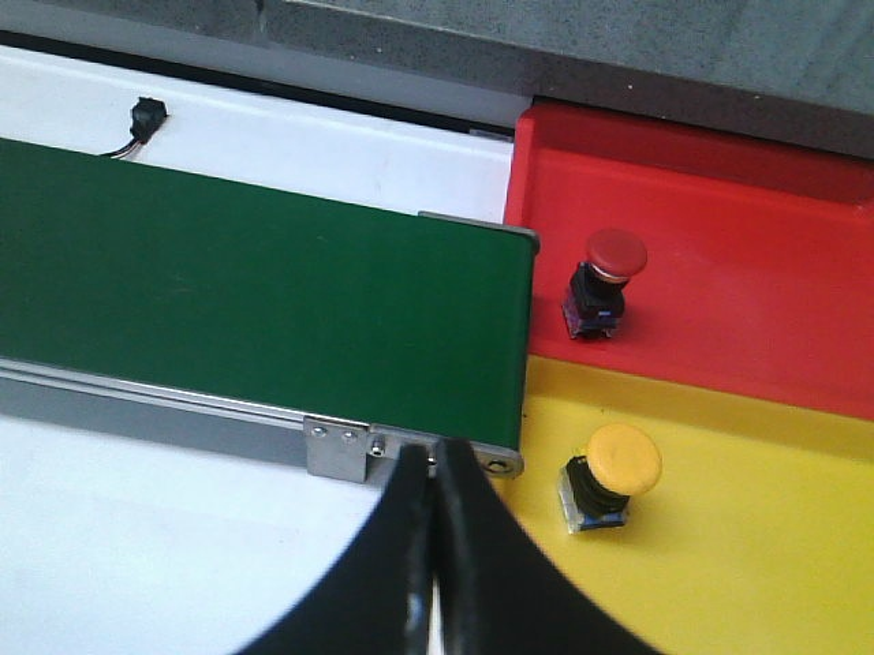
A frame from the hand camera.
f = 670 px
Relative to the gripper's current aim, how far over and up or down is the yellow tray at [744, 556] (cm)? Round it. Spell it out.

right: seventeen centimetres, then down: twenty centimetres

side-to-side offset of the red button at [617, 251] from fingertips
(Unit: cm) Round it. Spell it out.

right: eleven centimetres

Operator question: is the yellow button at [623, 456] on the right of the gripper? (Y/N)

Y

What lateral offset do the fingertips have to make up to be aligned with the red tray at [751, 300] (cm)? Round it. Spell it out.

right: twenty-three centimetres

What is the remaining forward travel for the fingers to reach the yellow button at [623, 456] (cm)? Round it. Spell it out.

nineteen centimetres

